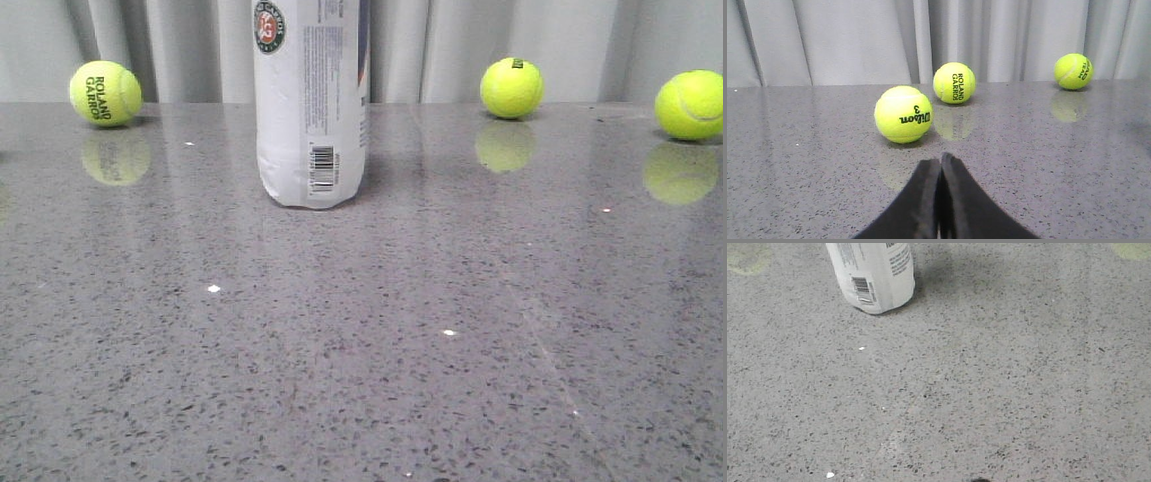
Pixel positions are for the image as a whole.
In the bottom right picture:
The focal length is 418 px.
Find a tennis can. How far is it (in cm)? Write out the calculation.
Location: (869, 255)
Endpoints: (831, 261), (910, 247)
Size in pixels = sqrt((910 - 831)^2 + (261 - 247)^2) = 80 px
Real size: about 7.2 cm
Depth = focal length * real size / size in pixels = 418 * 7.2 / 80 = 37.6 cm
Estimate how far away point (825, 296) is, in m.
0.444
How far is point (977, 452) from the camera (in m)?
0.292
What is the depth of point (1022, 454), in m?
0.289
